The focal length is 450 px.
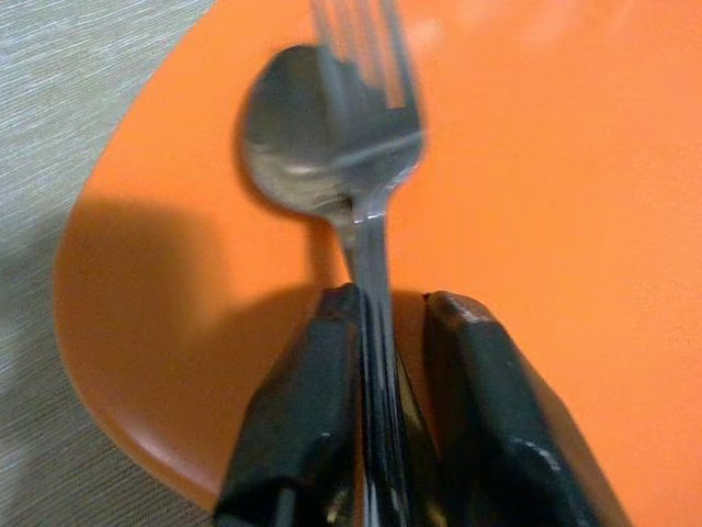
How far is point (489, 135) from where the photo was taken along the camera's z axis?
0.397 feet

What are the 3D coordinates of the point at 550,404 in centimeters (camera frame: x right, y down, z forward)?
(2.9, 2.0, 6.5)

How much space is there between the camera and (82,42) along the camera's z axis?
170mm

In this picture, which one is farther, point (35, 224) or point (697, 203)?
point (35, 224)

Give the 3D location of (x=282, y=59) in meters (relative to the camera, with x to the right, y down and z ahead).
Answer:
(-0.021, -0.062, 0.132)

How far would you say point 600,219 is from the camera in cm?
11.3

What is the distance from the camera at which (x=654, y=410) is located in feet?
0.310

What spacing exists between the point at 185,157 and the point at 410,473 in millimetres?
102

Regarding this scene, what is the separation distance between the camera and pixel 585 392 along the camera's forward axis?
0.319ft

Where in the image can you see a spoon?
(285, 142)

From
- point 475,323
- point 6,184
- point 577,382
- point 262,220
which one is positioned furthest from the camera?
point 6,184

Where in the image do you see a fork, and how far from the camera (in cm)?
(369, 99), 12.3 cm

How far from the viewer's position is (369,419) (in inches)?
3.21

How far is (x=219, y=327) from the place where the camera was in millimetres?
106

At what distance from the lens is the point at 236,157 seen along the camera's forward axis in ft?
0.416

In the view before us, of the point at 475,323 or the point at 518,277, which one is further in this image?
the point at 518,277

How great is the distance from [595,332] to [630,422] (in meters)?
0.020

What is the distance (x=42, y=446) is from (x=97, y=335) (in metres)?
0.030

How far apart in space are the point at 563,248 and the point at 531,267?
0.010 meters
